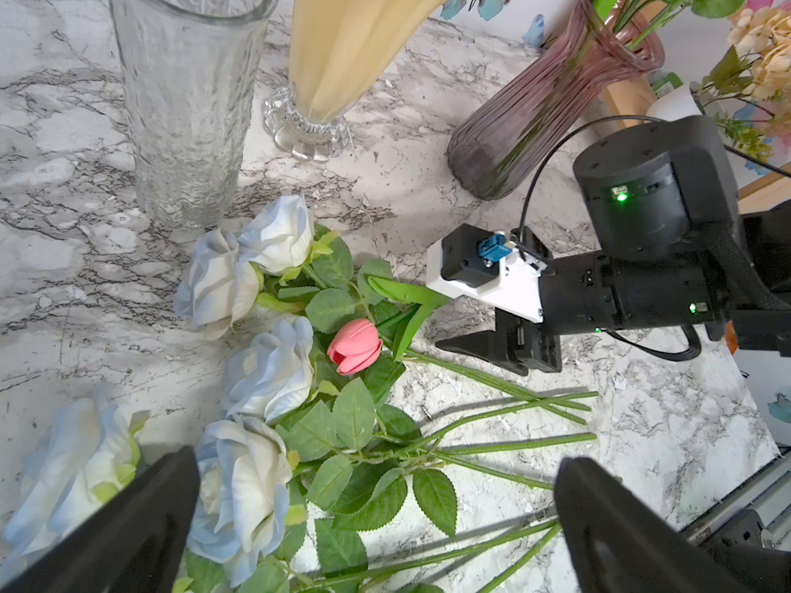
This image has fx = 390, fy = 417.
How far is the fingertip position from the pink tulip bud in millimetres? About 192 millimetres
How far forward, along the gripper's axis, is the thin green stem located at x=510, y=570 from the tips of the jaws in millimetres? About 110 millimetres
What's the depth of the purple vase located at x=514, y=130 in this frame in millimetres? About 395 millimetres
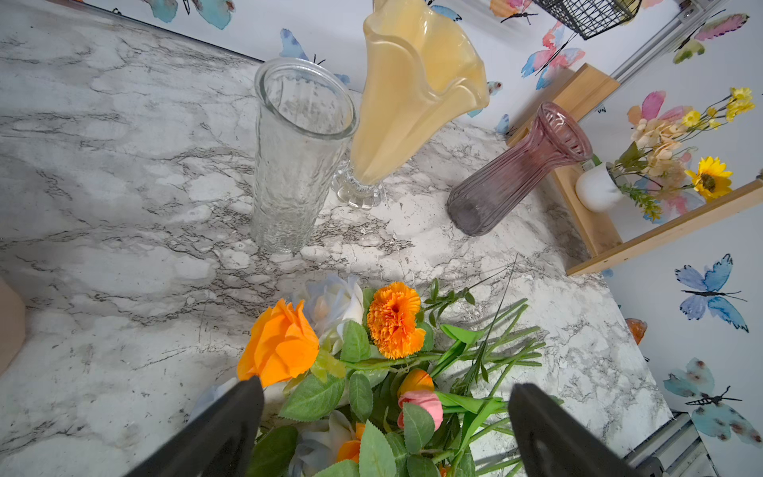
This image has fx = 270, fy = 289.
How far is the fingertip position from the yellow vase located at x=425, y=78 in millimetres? About 225 millimetres
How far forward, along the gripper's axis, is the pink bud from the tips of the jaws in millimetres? About 98 millimetres
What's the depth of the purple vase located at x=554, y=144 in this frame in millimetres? About 337 millimetres
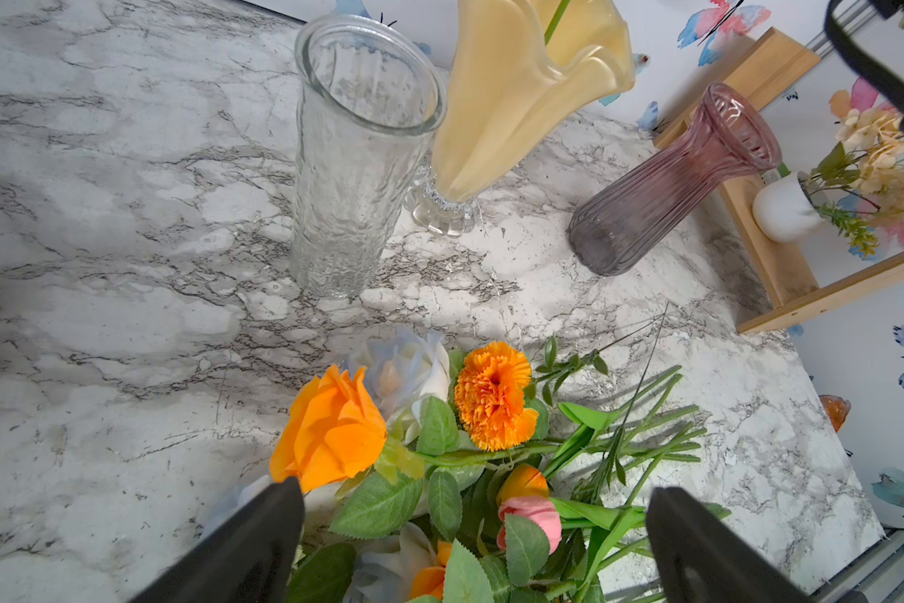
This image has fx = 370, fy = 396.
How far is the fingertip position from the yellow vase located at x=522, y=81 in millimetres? About 226 millimetres
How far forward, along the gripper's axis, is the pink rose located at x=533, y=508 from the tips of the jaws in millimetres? About 95 millimetres
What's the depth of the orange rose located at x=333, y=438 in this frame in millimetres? About 196 millimetres
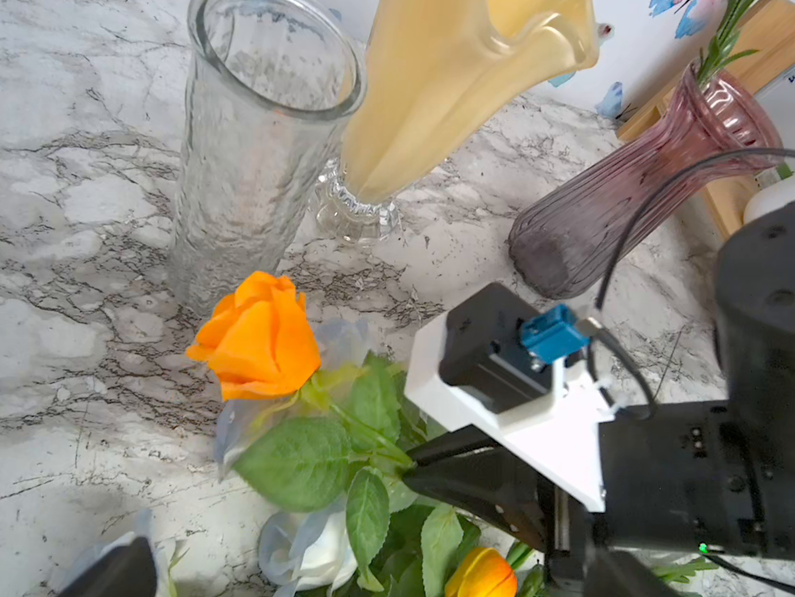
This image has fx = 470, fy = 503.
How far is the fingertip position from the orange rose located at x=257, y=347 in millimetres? About 111 millimetres
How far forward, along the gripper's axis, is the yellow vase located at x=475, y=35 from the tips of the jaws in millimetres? About 196 millimetres
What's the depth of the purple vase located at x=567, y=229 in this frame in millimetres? About 425 millimetres
